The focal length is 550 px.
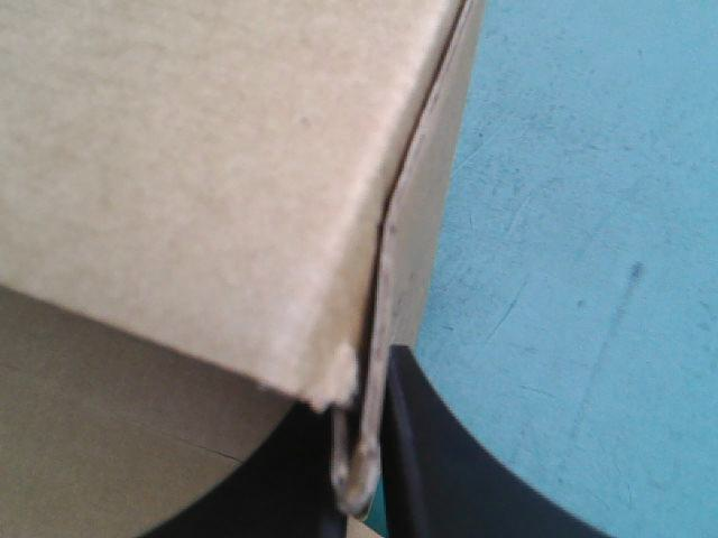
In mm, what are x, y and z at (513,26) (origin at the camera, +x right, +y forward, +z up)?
(100, 362, 141)

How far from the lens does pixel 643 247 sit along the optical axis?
0.317 metres

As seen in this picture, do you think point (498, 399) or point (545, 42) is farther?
point (545, 42)

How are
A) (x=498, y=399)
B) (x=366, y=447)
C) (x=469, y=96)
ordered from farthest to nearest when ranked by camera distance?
(x=469, y=96) > (x=498, y=399) > (x=366, y=447)

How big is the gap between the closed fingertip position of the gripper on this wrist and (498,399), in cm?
19.4

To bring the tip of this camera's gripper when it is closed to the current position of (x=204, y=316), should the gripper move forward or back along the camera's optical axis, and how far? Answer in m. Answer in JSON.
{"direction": "back", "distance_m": 0.036}

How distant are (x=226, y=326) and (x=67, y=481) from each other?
0.186 m

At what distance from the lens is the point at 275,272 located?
0.090 metres

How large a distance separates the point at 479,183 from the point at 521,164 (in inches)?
1.10

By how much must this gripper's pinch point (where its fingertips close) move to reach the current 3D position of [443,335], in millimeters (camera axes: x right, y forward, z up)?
(46, 182, -19)

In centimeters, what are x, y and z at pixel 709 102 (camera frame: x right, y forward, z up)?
(21.6, 34.3, 8.6)

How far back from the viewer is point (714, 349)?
0.301m

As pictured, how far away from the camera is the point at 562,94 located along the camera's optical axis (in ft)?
1.136

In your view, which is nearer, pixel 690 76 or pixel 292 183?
pixel 292 183

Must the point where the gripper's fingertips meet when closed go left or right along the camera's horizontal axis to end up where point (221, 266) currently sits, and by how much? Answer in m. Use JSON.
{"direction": "left", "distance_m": 0.023}

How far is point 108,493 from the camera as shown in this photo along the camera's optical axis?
0.736 feet

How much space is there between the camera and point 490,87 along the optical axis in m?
0.349

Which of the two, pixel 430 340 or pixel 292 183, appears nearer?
pixel 292 183

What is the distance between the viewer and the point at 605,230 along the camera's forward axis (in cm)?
32.0

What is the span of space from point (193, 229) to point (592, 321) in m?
0.268

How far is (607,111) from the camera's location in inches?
13.48

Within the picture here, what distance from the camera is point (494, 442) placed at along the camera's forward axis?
0.947ft

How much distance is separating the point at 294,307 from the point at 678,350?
0.284m

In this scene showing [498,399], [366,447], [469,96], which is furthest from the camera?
[469,96]

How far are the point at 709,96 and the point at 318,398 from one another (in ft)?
1.178

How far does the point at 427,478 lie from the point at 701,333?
291 millimetres

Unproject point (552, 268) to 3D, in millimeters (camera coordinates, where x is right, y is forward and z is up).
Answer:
(110, 315, -14)
